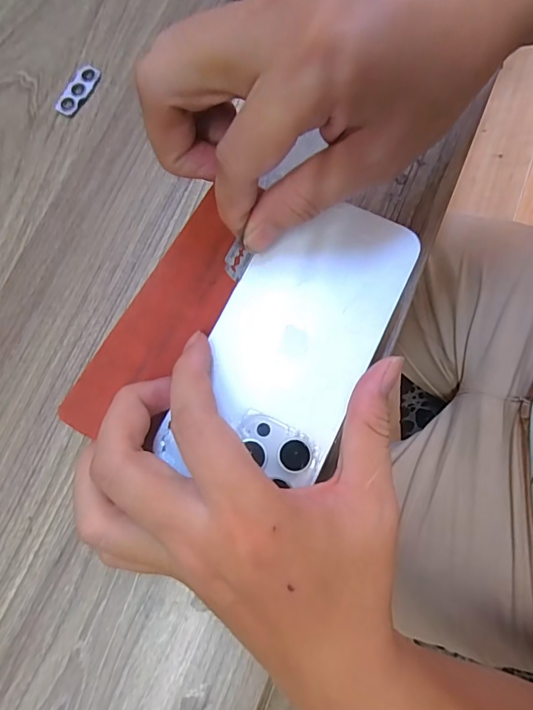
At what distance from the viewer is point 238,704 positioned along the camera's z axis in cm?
22.1

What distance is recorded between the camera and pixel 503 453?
1.191ft

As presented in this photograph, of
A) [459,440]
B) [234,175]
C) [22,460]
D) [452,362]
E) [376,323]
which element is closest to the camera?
[234,175]

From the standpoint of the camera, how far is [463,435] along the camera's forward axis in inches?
14.78

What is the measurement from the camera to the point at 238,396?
209 millimetres

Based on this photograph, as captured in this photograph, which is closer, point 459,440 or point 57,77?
point 57,77

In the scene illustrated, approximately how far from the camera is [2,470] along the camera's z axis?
252mm

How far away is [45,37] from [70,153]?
0.100 meters

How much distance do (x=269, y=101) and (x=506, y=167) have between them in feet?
3.831

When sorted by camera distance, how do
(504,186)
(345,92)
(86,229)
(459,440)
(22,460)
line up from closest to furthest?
(345,92) < (22,460) < (86,229) < (459,440) < (504,186)

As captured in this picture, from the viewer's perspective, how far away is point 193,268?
0.233 meters

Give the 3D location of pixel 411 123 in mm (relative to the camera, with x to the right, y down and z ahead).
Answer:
(55, -88, 166)

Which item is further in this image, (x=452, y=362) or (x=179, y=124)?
(x=452, y=362)

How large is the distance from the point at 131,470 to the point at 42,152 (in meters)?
0.248

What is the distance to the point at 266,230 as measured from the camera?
0.679 ft

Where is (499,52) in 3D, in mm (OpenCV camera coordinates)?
(90, -117, 169)

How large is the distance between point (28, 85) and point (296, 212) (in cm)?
25.4

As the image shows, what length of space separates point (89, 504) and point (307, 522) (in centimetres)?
8.7

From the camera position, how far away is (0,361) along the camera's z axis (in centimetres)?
27.0

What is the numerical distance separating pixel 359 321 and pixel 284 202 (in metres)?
0.067

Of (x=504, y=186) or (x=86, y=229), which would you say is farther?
(x=504, y=186)

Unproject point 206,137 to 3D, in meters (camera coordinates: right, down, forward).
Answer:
(-0.027, -0.098, 0.196)

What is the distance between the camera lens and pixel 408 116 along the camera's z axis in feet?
0.534
